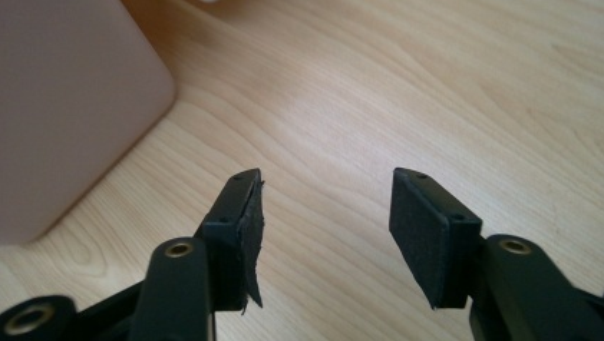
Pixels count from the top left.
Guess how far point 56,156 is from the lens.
17.0 cm
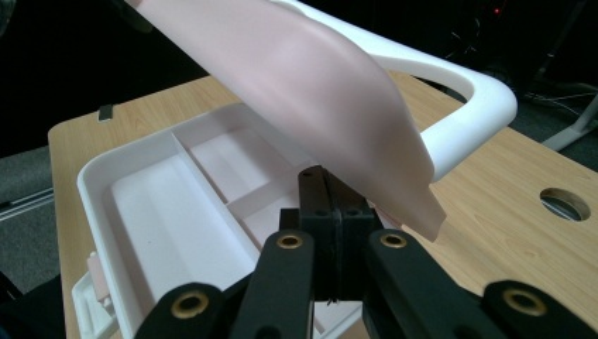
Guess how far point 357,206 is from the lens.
8.1 cm
